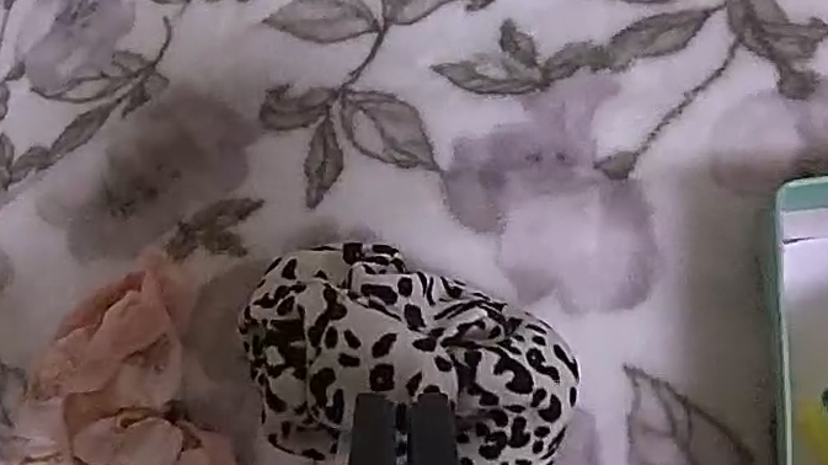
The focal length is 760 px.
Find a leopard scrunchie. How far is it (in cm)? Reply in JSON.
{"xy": [409, 346], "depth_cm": 15.1}
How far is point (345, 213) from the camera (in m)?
0.213
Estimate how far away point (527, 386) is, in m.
0.152
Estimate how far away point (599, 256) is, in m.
0.184
